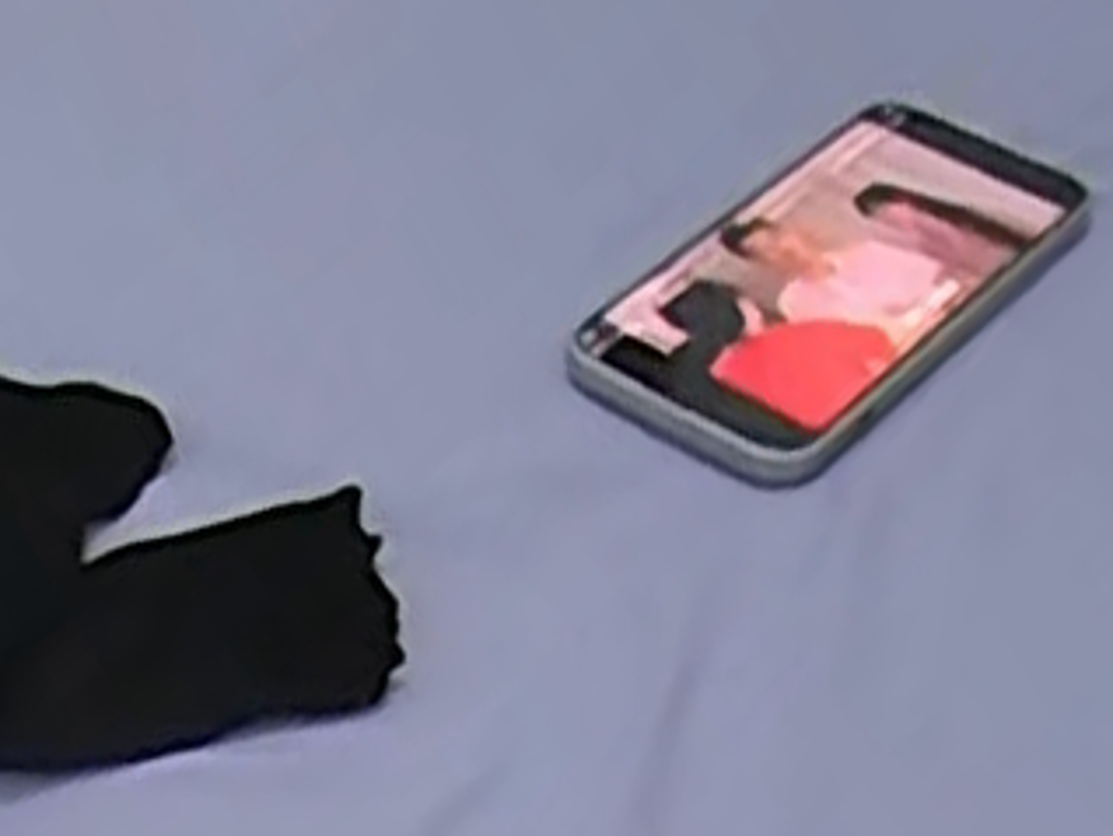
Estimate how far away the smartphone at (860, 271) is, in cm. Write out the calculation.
Edge pixels: (659, 435), (991, 140)
Real size across the view ≈ 12.2 cm
Size in pixels = √((991 − 659)² + (435 − 140)²) = 444 px
Focal length ≈ 2210 px
Distance = focal length × real size ÷ size in pixels = 2210 × 12.2 ÷ 444 = 60.7 cm
